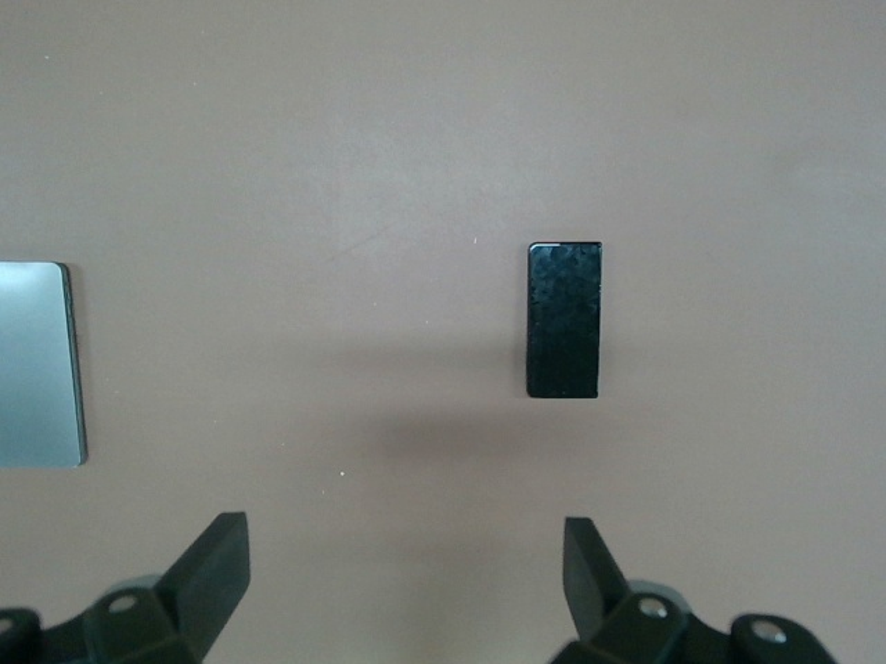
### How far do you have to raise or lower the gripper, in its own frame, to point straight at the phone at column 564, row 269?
8.1 cm up.

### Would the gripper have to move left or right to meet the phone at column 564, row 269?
Right.

